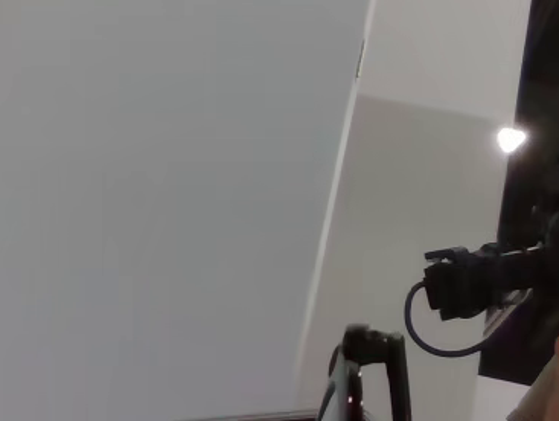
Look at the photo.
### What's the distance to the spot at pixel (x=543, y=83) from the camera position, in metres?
5.228 metres

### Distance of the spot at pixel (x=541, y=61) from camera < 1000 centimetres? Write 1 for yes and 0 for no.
1

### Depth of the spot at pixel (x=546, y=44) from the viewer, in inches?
195.6 inches

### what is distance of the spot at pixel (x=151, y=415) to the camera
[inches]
31.5 inches

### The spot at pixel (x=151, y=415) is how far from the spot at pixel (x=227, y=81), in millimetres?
344 millimetres

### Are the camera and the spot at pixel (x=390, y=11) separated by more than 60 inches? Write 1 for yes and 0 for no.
1

